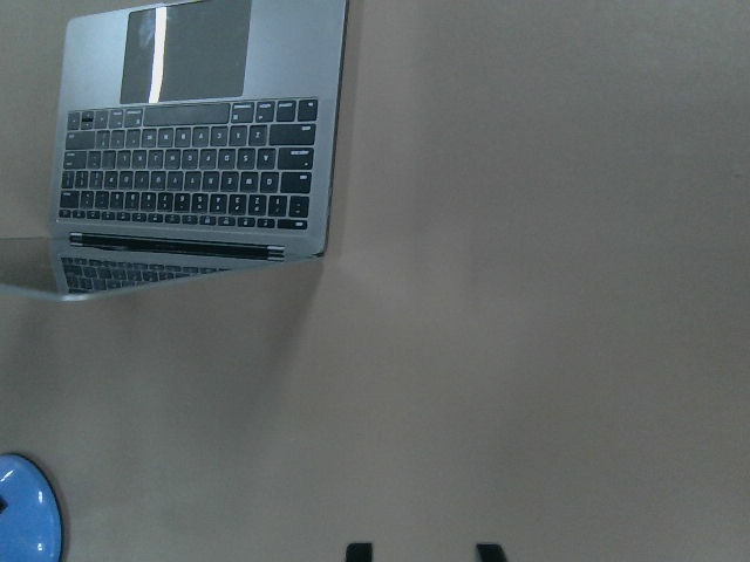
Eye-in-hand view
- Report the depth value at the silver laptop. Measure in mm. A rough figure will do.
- Approximately 436 millimeters.
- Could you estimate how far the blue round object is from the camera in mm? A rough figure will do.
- It's about 498 millimeters away.
